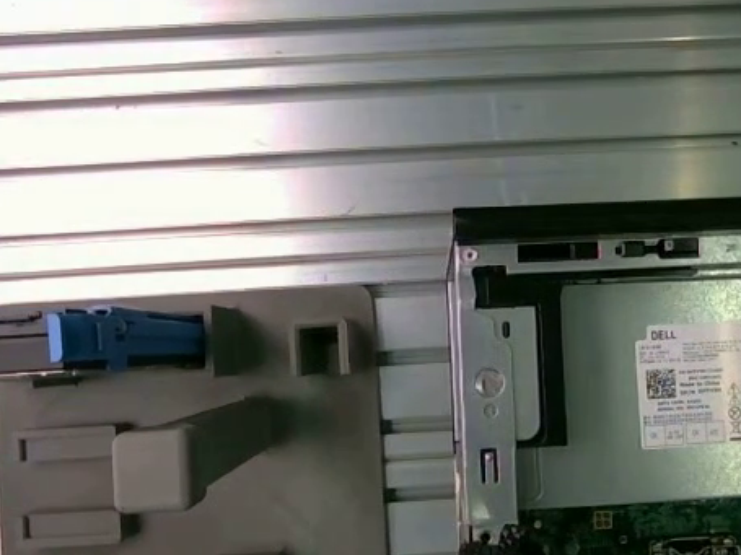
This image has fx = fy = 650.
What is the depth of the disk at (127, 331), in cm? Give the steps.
True size ≈ 2.4 cm
Edge pixels: (127, 308), (127, 368)
Apparent size = 368 − 308 = 60 px
Distance = focal length × true size ÷ apparent size = 650 × 2.4 ÷ 60 = 26.0 cm
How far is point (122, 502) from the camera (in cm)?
22.8
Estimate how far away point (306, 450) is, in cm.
36.7
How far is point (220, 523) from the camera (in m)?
0.36
